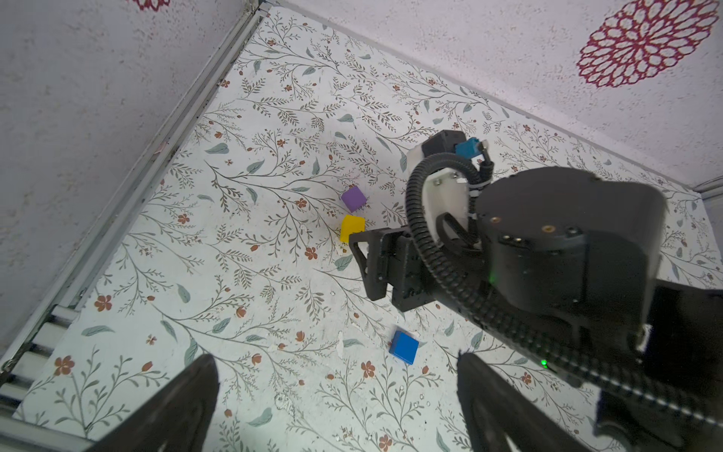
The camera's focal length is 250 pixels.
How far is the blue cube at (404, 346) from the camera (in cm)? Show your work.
True size ≈ 3.5 cm
Edge pixels: (392, 340), (415, 353)
Apparent size = √((415 - 392)² + (353 - 340)²) = 26 px
Distance = focal length · true size / apparent size = 250 · 3.5 / 26 = 33.7 cm
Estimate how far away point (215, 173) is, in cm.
37.9
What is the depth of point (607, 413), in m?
0.13
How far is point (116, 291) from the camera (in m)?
0.30
